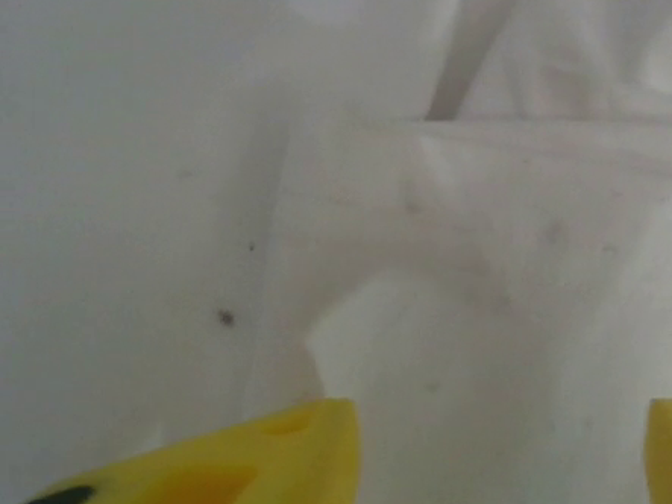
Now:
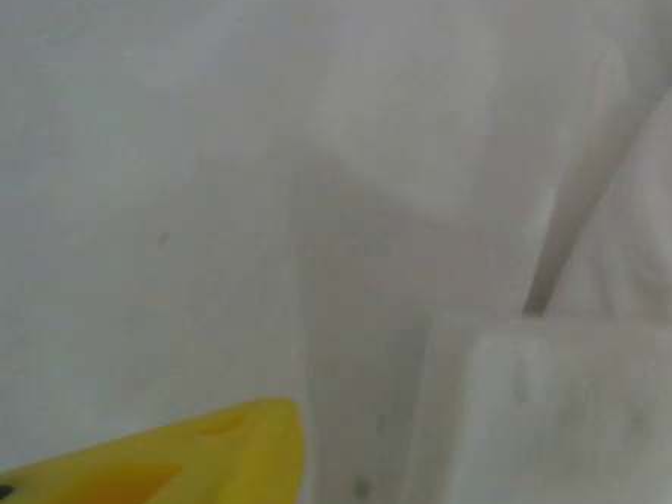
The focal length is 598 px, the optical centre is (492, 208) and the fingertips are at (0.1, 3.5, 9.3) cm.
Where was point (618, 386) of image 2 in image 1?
[528, 190]
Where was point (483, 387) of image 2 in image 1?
[361, 192]
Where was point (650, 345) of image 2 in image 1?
[565, 142]
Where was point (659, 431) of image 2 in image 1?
[579, 241]
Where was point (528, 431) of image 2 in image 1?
[418, 243]
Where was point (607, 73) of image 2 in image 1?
out of view
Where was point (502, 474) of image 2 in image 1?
[388, 291]
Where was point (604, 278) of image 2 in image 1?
[516, 77]
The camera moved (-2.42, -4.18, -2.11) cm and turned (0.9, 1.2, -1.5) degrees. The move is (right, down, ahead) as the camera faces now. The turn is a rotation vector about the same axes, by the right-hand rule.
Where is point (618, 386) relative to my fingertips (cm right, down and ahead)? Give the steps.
Same point in image 1: (528, 190)
Lens distortion: small
Corrected for the turn = (528, 190) rotated by (-0.9, -1.2, 1.5) degrees = (516, 200)
Disparity in y = 200 - 386 = -186 px
Pixels from centre = 200 - 208 = -8 px
Depth = (focal length * move down - pixels from centre * move ahead) / disparity = (598 * (-4.18) - (-8) * (-2.11)) / (-186) = (-2499.64 - 16.88) / (-186) = -2516.52 / (-186) = 13.5 cm
Right of the camera = (x - centre x) * depth / focal length = (618 - 492) * 13.5 / 598 = 2.8 cm
Down from the camera = (y - centre y) * depth / focal length = (386 - 208) * 13.5 / 598 = 4.0 cm
From the fingertips = (right, down, depth) - fingertips = (2.8, 4.0, 13.5) - (0.1, 3.5, 9.3) = (2.7, 0.5, 4.2) cm
Is that point where the fingertips would close? no
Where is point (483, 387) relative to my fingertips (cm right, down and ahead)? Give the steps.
Same point in image 1: (361, 192)
Lens distortion: small
Corrected for the turn = (361, 192) rotated by (-0.9, -1.2, 1.5) degrees = (348, 198)
Disparity in y = 198 - 387 = -189 px
Pixels from centre = 198 - 208 = -10 px
Depth = (focal length * move down - pixels from centre * move ahead) / disparity = (598 * (-4.18) - (-10) * (-2.11)) / (-189) = (-2499.64 - 21.1) / (-189) = -2520.74 / (-189) = 13.3 cm
Right of the camera = (x - centre x) * depth / focal length = (483 - 492) * 13.3 / 598 = -0.2 cm
Down from the camera = (y - centre y) * depth / focal length = (387 - 208) * 13.3 / 598 = 4.0 cm
From the fingertips = (right, down, depth) - fingertips = (-0.2, 4.0, 13.3) - (0.1, 3.5, 9.3) = (-0.3, 0.5, 4.0) cm
Is that point where the fingertips would close? no
